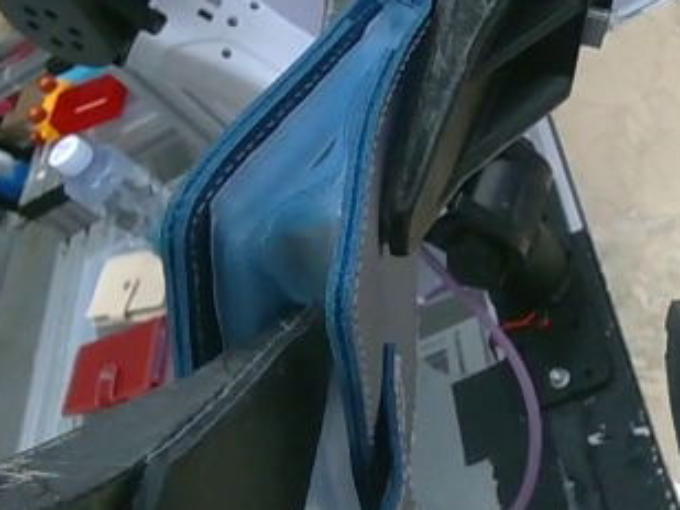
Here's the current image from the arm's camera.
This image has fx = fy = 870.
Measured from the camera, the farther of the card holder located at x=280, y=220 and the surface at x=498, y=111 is the surface at x=498, y=111.
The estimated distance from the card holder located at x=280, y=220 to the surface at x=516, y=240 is 412 mm.
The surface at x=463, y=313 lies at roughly 654 mm from the camera.
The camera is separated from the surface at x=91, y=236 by 1038 mm.
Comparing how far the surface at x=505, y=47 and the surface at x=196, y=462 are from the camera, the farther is the surface at x=505, y=47.
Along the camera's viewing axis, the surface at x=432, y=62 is 159 mm out.
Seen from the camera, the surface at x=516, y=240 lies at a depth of 521 mm.
